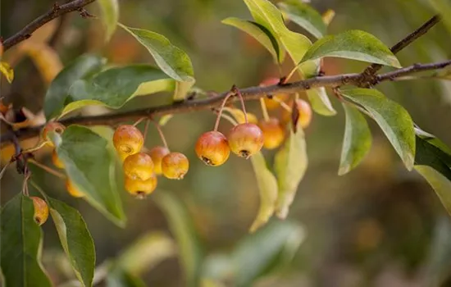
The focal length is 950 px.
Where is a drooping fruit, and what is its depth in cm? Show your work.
Pixel: (245, 139)
Edge pixels: (229, 145), (262, 134)
Size in the image = sqrt((262 - 229)**2 + (145 - 134)**2) = 35 px
Actual size ~ 1.3 cm
Distance = focal length * actual size / size in the image = 950 * 1.3 / 35 = 35.3 cm
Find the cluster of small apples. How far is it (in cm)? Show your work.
Pixel: (253, 130)
Edge pixels: (199, 158), (307, 102)
Size in the image = sqrt((307 - 199)**2 + (158 - 102)**2) = 122 px
Actual size ~ 4.4 cm
Distance = focal length * actual size / size in the image = 950 * 4.4 / 122 = 34.3 cm
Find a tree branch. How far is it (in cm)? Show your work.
Pixel: (400, 47)
Edge pixels: (361, 79), (439, 15)
Size in the image = sqrt((439 - 361)**2 + (79 - 15)**2) = 101 px
Actual size ~ 3.6 cm
Distance = focal length * actual size / size in the image = 950 * 3.6 / 101 = 33.9 cm
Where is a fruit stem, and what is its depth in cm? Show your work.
Pixel: (221, 108)
Edge pixels: (214, 130), (230, 91)
Size in the image = sqrt((230 - 214)**2 + (130 - 91)**2) = 42 px
Actual size ~ 1.6 cm
Distance = focal length * actual size / size in the image = 950 * 1.6 / 42 = 36.2 cm
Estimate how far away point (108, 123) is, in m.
0.38
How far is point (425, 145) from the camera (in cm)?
35.4
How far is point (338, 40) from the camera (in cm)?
34.5
